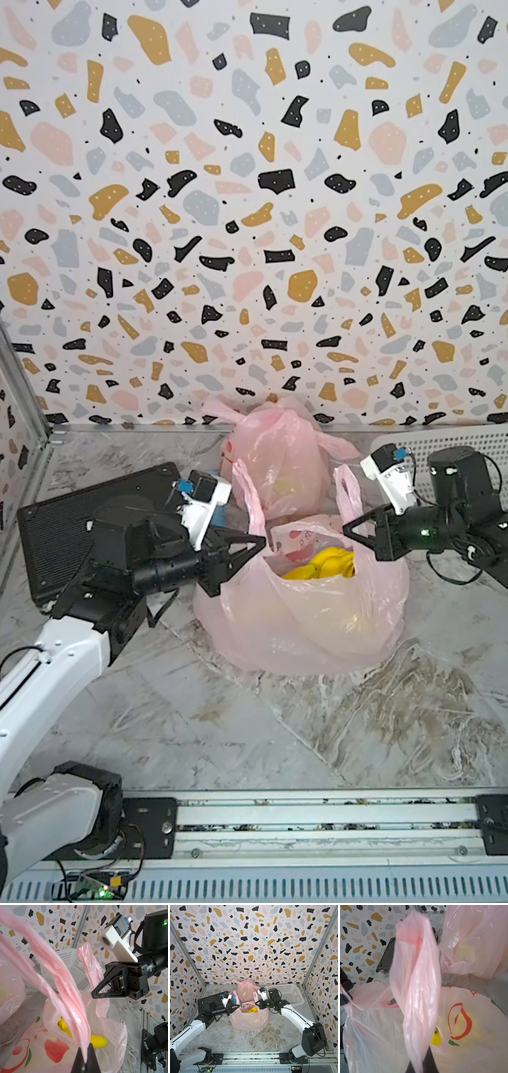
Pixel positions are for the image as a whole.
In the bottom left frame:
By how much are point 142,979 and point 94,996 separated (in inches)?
3.87

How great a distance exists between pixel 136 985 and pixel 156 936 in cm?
10.0

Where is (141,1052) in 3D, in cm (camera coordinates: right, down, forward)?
(26.8, 27.7, 43.1)

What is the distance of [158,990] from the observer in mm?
645

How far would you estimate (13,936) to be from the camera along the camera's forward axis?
0.46 m

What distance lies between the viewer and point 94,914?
70.6 centimetres

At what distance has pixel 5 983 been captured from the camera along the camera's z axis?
0.775 feet

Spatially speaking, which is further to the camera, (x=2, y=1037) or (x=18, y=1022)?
(x=18, y=1022)

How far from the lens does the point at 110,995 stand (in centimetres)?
21.6

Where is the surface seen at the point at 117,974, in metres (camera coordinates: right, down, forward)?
(0.071, -0.027, 0.201)

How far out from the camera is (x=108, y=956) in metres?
0.75

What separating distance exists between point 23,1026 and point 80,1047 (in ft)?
0.98

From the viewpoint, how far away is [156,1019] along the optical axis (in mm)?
703

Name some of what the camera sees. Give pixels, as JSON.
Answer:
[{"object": "yellow banana", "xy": [97, 1041]}]

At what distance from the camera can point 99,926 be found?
712 mm

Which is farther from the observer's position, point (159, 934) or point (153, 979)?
point (153, 979)

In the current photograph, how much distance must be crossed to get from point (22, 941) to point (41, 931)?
4.65 inches

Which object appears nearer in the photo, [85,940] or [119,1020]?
[119,1020]
